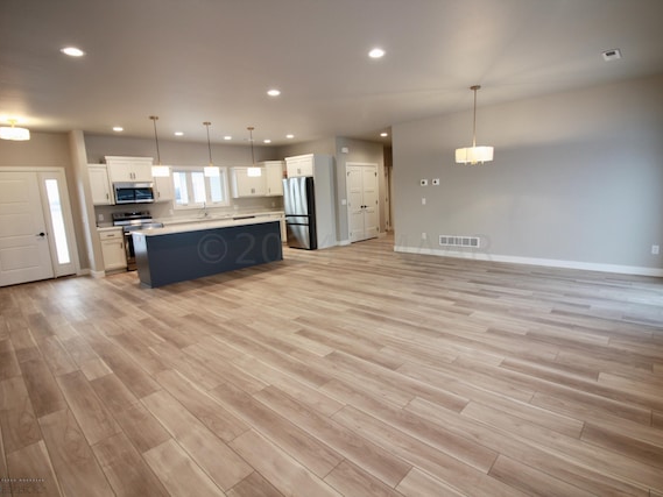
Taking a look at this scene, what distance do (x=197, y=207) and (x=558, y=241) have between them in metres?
8.08

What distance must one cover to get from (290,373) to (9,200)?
6838mm

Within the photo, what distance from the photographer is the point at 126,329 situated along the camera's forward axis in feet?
13.1

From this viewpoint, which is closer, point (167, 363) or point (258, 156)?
point (167, 363)

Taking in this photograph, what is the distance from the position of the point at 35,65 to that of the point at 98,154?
432 cm

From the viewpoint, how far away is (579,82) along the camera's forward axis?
15.2 ft

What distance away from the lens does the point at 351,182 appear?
29.6 ft

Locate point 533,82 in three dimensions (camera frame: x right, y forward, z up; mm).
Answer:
(2798, 4534, 2308)

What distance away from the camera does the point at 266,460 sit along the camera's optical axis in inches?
75.7

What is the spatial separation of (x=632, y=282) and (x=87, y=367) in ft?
21.7

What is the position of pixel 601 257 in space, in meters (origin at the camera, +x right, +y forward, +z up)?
(4.29, 5.14, -0.15)

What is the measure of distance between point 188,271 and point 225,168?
13.6 ft

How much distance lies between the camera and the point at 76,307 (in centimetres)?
493

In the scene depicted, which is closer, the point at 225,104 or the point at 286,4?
the point at 286,4

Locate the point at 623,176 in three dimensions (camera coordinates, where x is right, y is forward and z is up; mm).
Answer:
(4361, 4815, 1077)

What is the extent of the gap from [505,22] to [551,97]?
3.30 meters

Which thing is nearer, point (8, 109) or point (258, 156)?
point (8, 109)

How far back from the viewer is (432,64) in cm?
373

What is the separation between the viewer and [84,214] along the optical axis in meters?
6.86

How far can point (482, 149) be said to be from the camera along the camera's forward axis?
462cm

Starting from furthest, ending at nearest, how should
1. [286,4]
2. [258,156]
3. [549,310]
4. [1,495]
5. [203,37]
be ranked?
1. [258,156]
2. [549,310]
3. [203,37]
4. [286,4]
5. [1,495]

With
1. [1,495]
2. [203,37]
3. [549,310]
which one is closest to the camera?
[1,495]

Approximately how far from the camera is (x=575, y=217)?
209 inches
